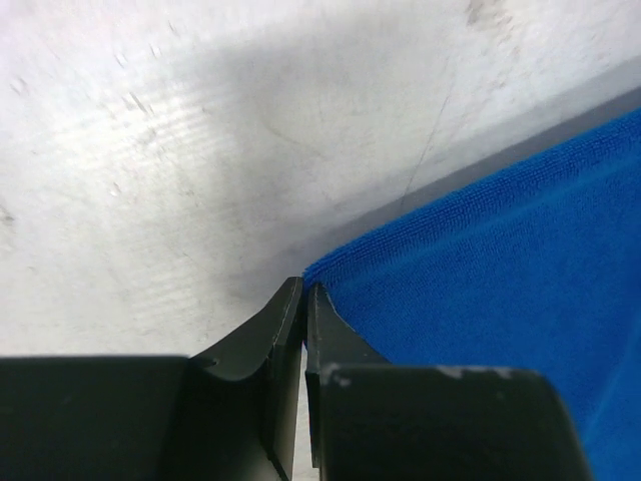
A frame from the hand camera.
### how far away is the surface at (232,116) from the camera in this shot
Around 14.5 cm.

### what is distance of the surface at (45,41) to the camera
Around 12.9 cm.

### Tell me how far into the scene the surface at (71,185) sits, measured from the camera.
Around 14.4 cm.

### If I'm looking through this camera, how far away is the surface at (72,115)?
Around 13.7 cm.

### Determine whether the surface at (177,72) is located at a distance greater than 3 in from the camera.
Yes.

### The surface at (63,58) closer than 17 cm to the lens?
Yes.

